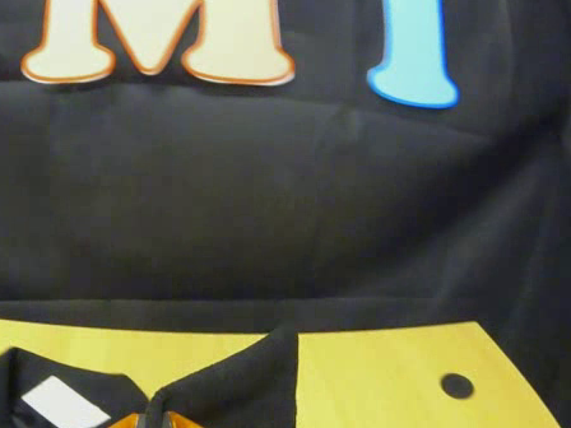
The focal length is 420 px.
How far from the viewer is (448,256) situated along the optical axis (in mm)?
766

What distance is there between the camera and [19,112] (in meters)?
0.44

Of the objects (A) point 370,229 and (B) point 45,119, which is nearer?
(B) point 45,119

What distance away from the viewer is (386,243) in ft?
2.29

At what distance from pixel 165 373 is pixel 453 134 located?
1.975 ft

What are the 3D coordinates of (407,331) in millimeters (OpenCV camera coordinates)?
(184, 178, 569)

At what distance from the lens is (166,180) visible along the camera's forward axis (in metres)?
0.54

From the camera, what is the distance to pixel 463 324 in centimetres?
61.0

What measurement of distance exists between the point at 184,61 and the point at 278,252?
13.18 inches

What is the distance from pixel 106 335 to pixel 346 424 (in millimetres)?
305

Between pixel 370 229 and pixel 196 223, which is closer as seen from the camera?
pixel 196 223

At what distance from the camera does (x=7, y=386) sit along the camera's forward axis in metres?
0.31

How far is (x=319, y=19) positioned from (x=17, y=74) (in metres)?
0.41

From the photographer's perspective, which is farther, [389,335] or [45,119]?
[389,335]

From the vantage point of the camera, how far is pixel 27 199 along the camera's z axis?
0.48m

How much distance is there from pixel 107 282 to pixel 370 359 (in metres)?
0.39

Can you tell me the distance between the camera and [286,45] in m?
0.53

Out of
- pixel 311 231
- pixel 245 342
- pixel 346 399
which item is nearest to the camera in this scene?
pixel 346 399

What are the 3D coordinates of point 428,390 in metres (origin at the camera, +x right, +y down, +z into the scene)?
(0.190, 0.223, 0.447)

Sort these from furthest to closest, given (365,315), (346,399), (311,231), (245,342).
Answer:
1. (365,315)
2. (311,231)
3. (245,342)
4. (346,399)

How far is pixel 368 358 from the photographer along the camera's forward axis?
494 millimetres

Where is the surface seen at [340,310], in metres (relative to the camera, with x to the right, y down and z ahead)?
(0.104, 0.183, 0.721)

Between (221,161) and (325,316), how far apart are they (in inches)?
14.00
